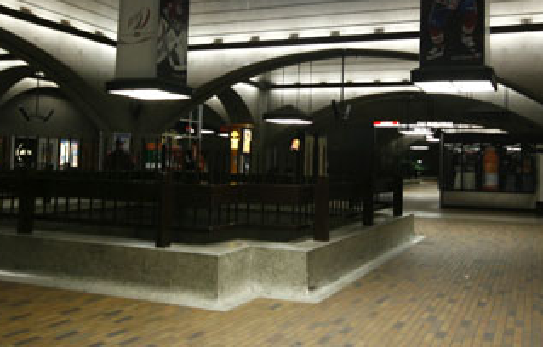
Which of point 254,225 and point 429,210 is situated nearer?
point 254,225

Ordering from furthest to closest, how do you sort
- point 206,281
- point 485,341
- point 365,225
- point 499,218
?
point 499,218 → point 365,225 → point 206,281 → point 485,341

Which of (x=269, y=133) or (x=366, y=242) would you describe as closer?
(x=366, y=242)

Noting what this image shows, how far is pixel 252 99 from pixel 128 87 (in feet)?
41.4

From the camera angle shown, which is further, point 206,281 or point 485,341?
point 206,281

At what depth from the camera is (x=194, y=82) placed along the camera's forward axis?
17095mm

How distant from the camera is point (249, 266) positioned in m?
5.60

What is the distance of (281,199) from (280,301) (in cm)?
117

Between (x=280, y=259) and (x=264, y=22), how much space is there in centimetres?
1092

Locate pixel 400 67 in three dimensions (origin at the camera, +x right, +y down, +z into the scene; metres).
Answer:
(4.65, -3.82, 18.46)

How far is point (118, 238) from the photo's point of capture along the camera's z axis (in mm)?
6226

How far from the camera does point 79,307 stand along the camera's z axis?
204 inches

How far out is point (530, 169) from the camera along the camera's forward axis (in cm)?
1619

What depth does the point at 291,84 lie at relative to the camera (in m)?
21.6

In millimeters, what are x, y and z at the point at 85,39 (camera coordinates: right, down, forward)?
(-5211, -3832, 15469)

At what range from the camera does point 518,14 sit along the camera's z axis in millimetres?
12212

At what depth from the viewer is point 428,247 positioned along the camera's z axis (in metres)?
9.04

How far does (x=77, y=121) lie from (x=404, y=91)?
14706mm

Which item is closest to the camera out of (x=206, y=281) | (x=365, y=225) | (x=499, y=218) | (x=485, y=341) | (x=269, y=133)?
(x=485, y=341)

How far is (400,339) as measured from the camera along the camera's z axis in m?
4.29

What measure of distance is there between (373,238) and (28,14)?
35.2 ft

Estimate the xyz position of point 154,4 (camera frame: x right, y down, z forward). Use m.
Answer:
(-2.04, -2.99, 9.40)

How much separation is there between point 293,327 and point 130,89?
20.5 feet
